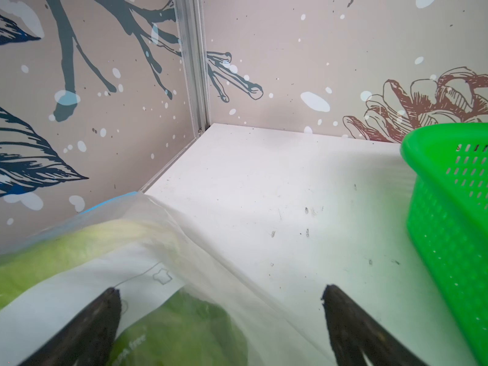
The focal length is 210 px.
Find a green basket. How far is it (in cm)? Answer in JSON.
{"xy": [459, 156], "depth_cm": 21.2}
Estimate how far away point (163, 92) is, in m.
0.425
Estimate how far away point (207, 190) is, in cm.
31.8
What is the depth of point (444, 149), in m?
0.209
